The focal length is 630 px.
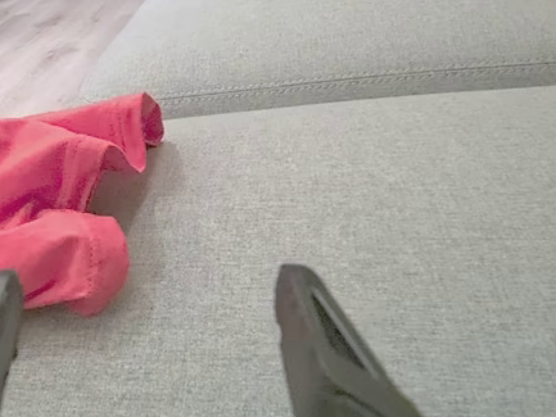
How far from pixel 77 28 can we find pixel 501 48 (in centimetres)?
197.2

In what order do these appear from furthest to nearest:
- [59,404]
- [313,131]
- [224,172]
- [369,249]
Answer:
[313,131]
[224,172]
[369,249]
[59,404]

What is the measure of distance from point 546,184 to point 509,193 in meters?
0.018

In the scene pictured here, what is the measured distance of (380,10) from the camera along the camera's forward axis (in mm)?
655

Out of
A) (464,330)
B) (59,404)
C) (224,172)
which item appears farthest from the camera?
(224,172)

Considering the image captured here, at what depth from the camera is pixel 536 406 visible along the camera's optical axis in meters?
0.202

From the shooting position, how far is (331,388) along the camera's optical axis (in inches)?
3.22

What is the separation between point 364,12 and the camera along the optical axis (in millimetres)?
654

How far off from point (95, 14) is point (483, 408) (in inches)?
97.37

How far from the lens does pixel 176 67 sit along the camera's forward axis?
2.041ft

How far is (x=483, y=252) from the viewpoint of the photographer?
0.869 ft

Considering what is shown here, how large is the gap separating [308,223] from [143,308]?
0.085 m

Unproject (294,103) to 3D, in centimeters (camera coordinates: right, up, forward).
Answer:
(1.3, 9.6, 60.0)

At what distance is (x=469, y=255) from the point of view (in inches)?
10.32

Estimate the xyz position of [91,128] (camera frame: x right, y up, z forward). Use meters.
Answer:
(-0.094, 0.041, 0.314)

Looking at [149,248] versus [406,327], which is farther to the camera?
[149,248]

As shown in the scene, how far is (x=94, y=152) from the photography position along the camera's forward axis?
266 millimetres

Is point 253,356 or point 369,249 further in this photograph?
point 369,249

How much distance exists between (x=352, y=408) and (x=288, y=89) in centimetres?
53.0

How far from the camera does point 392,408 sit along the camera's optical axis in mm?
78

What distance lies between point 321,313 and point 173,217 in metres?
0.209

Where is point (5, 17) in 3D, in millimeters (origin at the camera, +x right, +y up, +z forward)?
(-1161, 834, 2582)

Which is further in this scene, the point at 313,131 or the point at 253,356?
the point at 313,131
